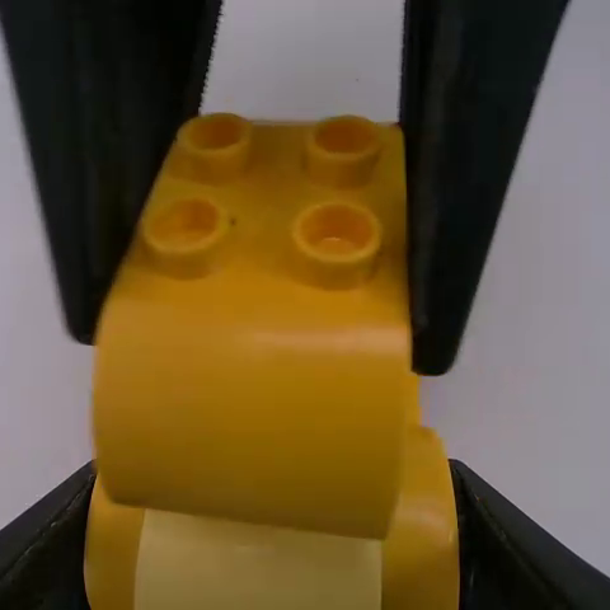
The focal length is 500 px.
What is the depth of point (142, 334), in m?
0.05
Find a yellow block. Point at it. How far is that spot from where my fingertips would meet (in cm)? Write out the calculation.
Where the fingertips would meet: at (267, 489), depth ≈ 9.5 cm
Yellow block: at (256, 386), depth ≈ 5.0 cm
Forward = object depth - fingertip depth = 5.0 - 9.5 = -4.5 cm
Right of the fingertips ≈ -0.1 cm
Down from the fingertips ≈ -2.7 cm
Straight-line distance = √(forward² + right² + down²) = √((-4.5)² + (-0.1)² + (-2.7)²) = 5.2 cm
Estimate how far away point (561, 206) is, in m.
0.14
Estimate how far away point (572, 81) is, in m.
0.17
